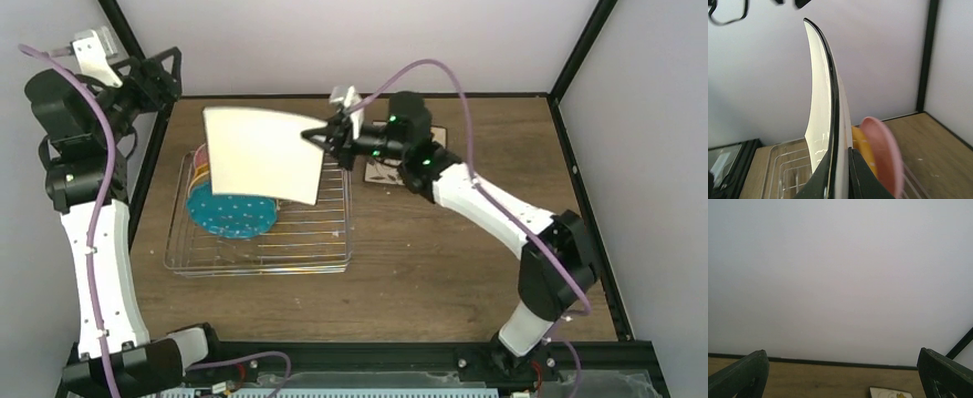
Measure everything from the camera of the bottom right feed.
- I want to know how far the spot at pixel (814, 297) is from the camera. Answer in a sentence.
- The range from the camera to the spot at pixel (814, 297) is 54.9 cm.
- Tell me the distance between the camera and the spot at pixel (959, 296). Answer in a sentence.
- The camera depth at the spot at pixel (959, 296) is 70.3 cm.
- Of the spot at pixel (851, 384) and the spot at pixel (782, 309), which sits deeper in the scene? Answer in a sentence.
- Between the spot at pixel (851, 384) and the spot at pixel (782, 309), the greater distance from the camera belongs to the spot at pixel (851, 384).
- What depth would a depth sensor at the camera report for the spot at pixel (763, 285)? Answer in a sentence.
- From the viewpoint of this photo, the spot at pixel (763, 285) is 48.9 cm away.
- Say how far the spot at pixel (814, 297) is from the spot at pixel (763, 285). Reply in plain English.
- Straight-line distance, the spot at pixel (814, 297) to the spot at pixel (763, 285): 16.1 cm.
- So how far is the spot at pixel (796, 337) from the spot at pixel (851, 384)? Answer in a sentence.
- The distance of the spot at pixel (796, 337) from the spot at pixel (851, 384) is about 29.2 cm.
